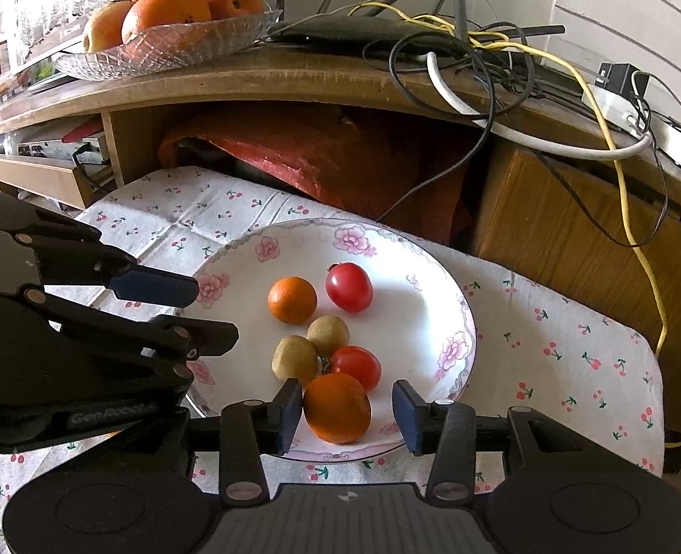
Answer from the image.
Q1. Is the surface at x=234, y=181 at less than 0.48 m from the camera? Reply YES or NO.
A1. YES

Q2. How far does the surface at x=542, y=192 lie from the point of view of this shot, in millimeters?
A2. approx. 223 mm

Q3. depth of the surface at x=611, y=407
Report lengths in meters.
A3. approx. 0.182 m

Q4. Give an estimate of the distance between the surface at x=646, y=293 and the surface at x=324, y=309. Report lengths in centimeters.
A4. approx. 27.2 cm

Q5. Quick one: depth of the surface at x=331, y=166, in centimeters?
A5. approx. 32.9 cm

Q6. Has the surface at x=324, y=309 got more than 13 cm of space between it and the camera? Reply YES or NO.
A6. YES

